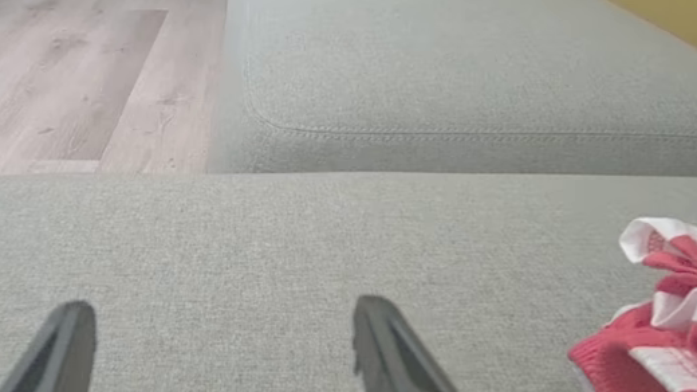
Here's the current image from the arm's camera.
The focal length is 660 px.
1. How far off is point x=109, y=349 from whoever took this picture?
A) 10.3 in
B) 5.0 in
C) 2.4 in
D) 21.4 in
A
2. Distance of point x=161, y=348 relative to point x=609, y=305?
A) 7.9 in
B) 14.9 in
A
3. I'm trying to tell which is farther from the camera, point x=595, y=348 or point x=95, y=79.
A) point x=595, y=348
B) point x=95, y=79
B
4. the depth at point x=161, y=348?
A) 18.4 in
B) 10.5 in
B
